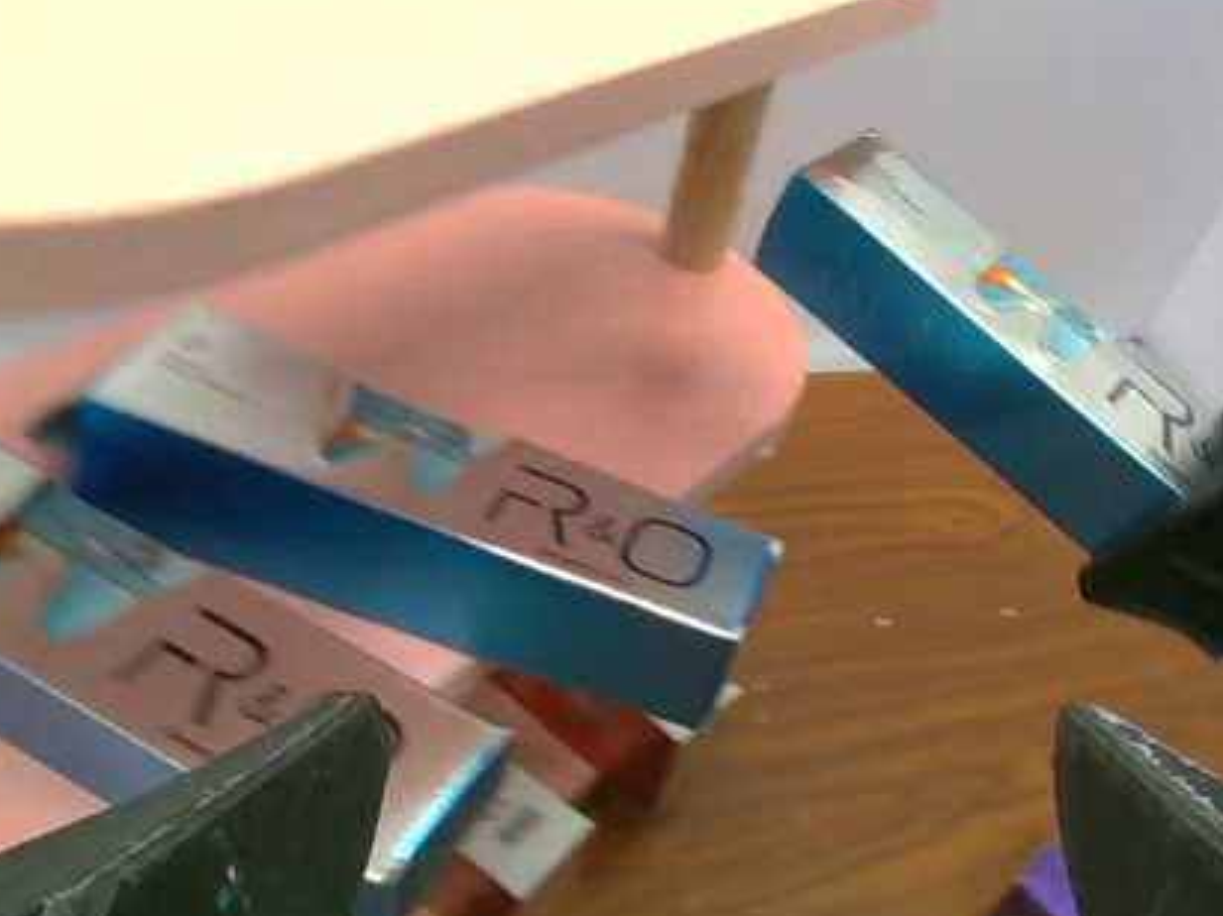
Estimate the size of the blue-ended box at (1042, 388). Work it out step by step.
Real span ~ 14.2 cm
Opposite edges: (796, 175), (1176, 504)
Apparent span = sqrt((1176 - 796)**2 + (504 - 175)**2) = 503 px
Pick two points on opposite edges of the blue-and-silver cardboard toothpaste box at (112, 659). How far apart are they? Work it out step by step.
Real span ~ 5.4 cm
Opposite edges: (51, 766), (173, 555)
Apparent span = sqrt((173 - 51)**2 + (766 - 555)**2) = 244 px
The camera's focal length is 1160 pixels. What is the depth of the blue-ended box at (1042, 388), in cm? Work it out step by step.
Depth = focal length * real span / apparent span = 1160 * 14.2 / 503 = 32.7 cm
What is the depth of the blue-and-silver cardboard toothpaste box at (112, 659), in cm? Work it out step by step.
Depth = focal length * real span / apparent span = 1160 * 5.4 / 244 = 25.7 cm
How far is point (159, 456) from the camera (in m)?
0.309
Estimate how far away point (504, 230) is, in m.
0.485
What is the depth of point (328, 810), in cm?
13.0
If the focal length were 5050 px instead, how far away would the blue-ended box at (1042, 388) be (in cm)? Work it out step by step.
Depth = focal length * real span / apparent span = 5050 * 14.2 / 503 = 142.6 cm
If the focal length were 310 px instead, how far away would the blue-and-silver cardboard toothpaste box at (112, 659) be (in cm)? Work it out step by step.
Depth = focal length * real span / apparent span = 310 * 5.4 / 244 = 6.9 cm
